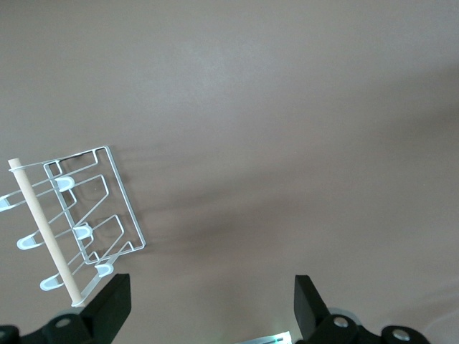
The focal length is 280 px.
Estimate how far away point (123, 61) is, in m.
0.526
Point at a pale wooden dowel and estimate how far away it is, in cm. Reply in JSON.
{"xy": [19, 173], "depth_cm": 38.3}
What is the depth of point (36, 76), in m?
0.524
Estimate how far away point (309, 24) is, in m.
0.529
